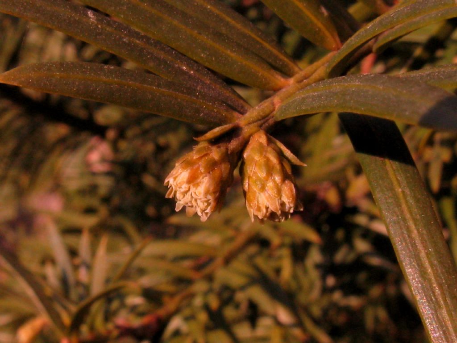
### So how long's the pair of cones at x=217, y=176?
1.2 centimeters

